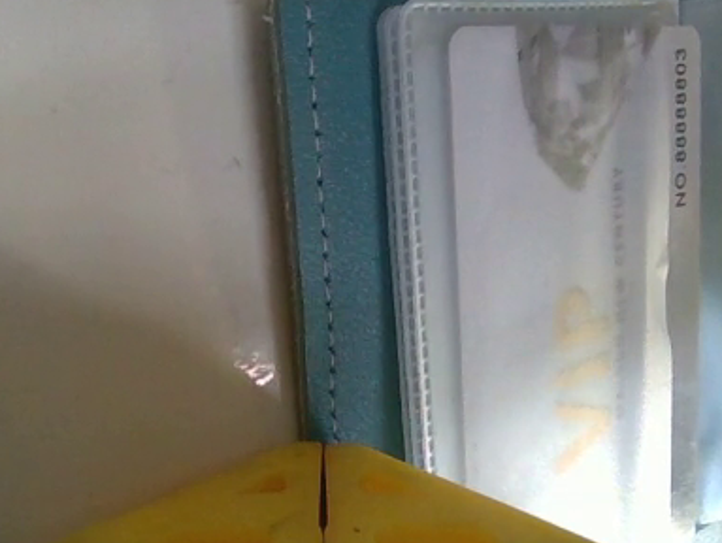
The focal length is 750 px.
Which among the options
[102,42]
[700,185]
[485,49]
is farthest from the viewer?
[700,185]

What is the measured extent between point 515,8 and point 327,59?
0.097 ft

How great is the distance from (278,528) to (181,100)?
0.04 m

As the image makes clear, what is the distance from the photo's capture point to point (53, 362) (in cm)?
7.6

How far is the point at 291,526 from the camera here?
7.2cm

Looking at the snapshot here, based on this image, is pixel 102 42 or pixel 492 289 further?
pixel 492 289

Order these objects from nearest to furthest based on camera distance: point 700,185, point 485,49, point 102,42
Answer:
point 102,42 → point 485,49 → point 700,185

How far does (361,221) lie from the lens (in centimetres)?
9.0

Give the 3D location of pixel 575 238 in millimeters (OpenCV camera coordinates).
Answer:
(30, -5, 107)

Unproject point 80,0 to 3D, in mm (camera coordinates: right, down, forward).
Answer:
(-29, -28, 72)

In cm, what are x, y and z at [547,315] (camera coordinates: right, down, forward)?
(2.6, 0.6, 10.6)

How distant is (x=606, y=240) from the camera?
0.11 meters

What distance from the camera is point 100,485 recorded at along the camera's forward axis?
3.19 inches

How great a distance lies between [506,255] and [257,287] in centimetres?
3.4

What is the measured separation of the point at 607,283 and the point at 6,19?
87mm

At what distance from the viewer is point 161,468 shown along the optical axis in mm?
85

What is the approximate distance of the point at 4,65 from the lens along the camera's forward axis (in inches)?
2.71

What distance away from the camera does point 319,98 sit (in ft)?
0.28

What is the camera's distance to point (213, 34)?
8.2cm

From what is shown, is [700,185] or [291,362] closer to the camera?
[291,362]

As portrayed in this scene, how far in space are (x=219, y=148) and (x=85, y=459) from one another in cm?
3.7

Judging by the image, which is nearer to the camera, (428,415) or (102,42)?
(102,42)

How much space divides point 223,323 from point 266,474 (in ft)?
0.06
